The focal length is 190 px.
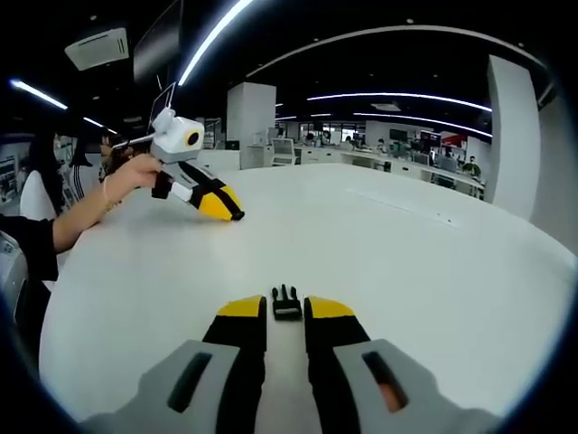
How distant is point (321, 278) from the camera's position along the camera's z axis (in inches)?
8.03

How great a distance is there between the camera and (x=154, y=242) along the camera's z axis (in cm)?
23.7

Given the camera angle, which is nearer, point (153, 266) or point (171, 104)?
point (153, 266)

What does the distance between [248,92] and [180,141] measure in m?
5.107

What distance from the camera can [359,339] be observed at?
75 mm

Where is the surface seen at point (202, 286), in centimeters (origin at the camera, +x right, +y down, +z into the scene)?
(-9.1, 7.3, 18.0)

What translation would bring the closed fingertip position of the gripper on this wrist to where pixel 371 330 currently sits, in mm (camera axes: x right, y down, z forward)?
(63, 45, 8)

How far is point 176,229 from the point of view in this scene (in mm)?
283

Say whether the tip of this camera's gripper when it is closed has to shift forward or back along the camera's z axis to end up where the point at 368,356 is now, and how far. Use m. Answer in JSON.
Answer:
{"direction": "back", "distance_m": 0.068}

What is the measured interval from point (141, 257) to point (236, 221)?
0.171m

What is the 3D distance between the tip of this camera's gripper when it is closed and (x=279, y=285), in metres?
0.068

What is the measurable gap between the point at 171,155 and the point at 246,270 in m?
0.193

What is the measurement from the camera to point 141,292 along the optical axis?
0.149 m

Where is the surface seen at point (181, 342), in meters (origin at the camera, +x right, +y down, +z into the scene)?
(-0.086, 0.100, 0.111)

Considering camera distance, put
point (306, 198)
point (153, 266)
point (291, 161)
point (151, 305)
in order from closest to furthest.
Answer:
point (151, 305) < point (153, 266) < point (306, 198) < point (291, 161)

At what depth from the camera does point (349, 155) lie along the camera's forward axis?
9.203ft

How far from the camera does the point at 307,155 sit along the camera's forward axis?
309.4 centimetres

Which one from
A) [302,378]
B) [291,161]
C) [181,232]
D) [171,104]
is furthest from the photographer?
[291,161]

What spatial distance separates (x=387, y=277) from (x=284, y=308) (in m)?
0.136

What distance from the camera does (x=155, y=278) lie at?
17.4 centimetres

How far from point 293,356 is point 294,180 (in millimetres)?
536

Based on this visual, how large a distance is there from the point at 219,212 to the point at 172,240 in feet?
0.283

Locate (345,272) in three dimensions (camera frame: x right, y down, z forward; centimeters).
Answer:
(6.7, 6.5, 21.2)

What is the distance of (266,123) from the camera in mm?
4596

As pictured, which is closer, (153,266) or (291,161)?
(153,266)

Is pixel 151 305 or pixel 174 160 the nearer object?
pixel 151 305

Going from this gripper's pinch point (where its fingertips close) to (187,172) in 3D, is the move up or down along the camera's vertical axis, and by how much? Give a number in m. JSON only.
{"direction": "up", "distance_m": 0.128}
